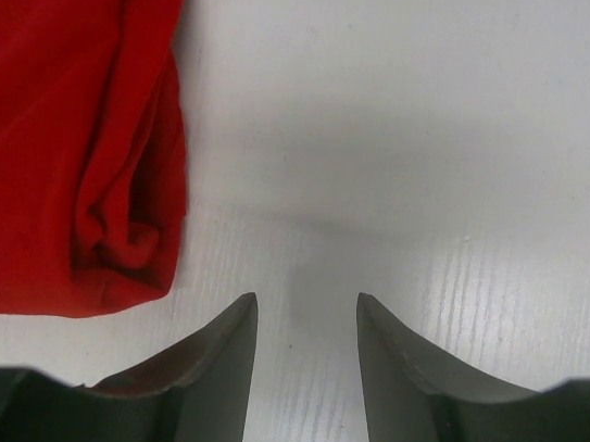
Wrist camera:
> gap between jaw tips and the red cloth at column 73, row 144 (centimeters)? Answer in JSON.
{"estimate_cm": 10.2}
